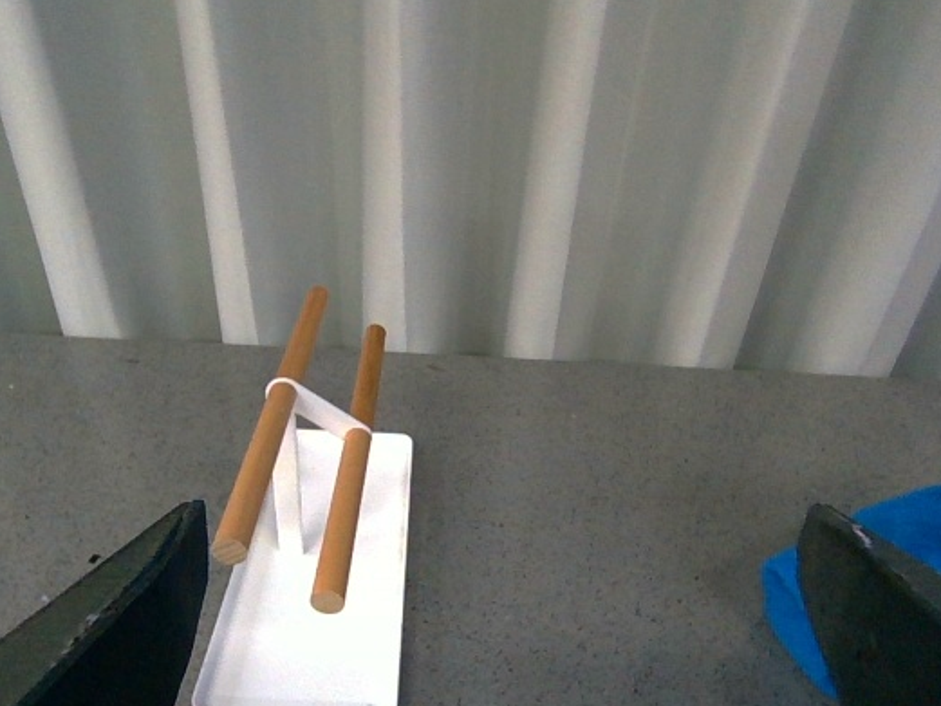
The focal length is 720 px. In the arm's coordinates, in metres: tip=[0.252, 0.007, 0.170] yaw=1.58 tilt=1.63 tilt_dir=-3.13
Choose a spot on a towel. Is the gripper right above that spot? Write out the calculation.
Towel: pixel (923, 522)
Where the gripper would land: below the picture
Error right in the picture ~ 0.256 m
Error up in the picture ~ 0.222 m
Picture right, in the arm's axes = (cos(yaw), sin(yaw)) = (cos(1.58), sin(1.58)) = (-0.009, 1.000)
Picture up, in the arm's axes = (-sin(yaw), cos(yaw)) = (-1.000, -0.009)
Move = error right * picture right + error up * picture up = 0.256 * (-0.009, 1.000) + 0.222 * (-1.000, -0.009) = (-0.224, 0.254) m
Target = tip + move = (0.252, 0.007) + (-0.224, 0.254) = (0.028, 0.261) m
Distance to move = sqrt((-0.224)**2 + 0.254**2) = 0.339 m
Lined up (within 0.02 m)? 0.339 >= 0.02, so no
